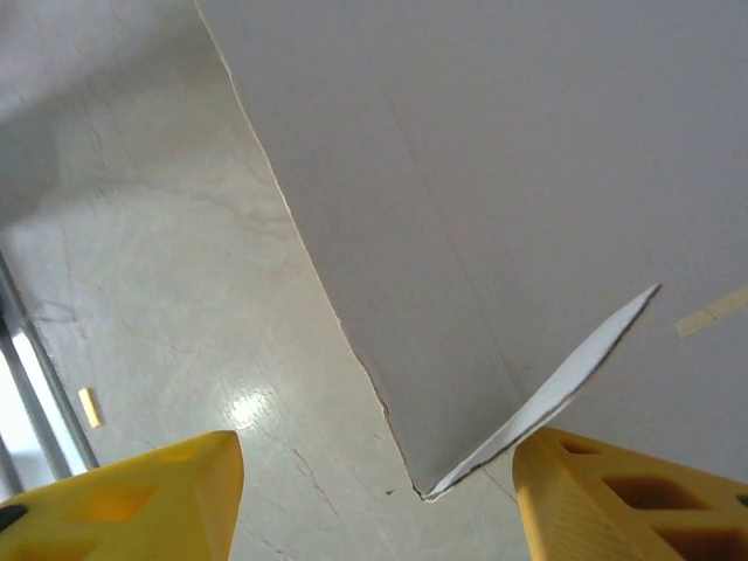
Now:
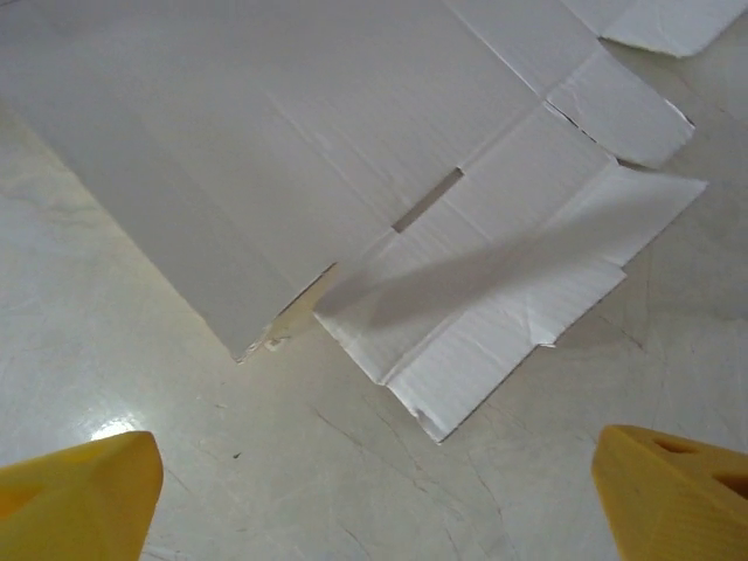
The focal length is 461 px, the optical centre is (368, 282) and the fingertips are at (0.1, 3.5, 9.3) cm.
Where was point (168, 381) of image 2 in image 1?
[331, 400]
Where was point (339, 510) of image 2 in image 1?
out of view
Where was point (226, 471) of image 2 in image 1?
[376, 505]
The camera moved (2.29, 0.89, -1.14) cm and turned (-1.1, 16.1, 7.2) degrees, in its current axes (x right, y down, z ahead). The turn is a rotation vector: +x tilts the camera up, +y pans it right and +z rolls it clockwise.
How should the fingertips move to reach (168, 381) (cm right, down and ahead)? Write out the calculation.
Match in image 1: (331, 400)
Lens distortion: small
Without the rotation = (331, 400) rotated by (1.1, -16.1, -7.2) degrees = (211, 410)
Disparity in x = 211 - 168 = 43 px
Pixels from centre = 211 - 368 = -157 px
Depth = (focal length · move right - pixels from centre · move ahead) / disparity = (461 · 2.29 - (-157) · (-1.14)) / 43 = (1055.69 - 178.98) / 43 = 876.71 / 43 = 20.4 cm
Right of the camera = (x - centre x) · depth / focal length = (168 - 368) · 20.4 / 461 = -8.9 cm
Down from the camera = (y - centre y) · depth / focal length = (381 - 282) · 20.4 / 461 = 4.4 cm
From the fingertips = (right, down, depth) - fingertips = (-8.9, 4.4, 20.4) - (0.1, 3.5, 9.3) = (-9.0, 0.9, 11.1) cm
Is that point where the fingertips would close? no
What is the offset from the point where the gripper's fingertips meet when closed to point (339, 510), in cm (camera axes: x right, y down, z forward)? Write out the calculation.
Match in image 1: out of view, so can't triangulate
Estimated depth ≈ 19.4 cm
Right of the camera = (x - centre x) · depth / focal length = (339 - 368) · 19.4 / 461 = -1.2 cm
Down from the camera = (y - centre y) · depth / focal length = (510 - 282) · 19.4 / 461 = 9.6 cm
From the fingertips = (right, down, depth) - fingertips = (-1.2, 9.6, 19.4) - (0.1, 3.5, 9.3) = (-1.3, 6.1, 10.1) cm
Is that point where the fingertips would close? no
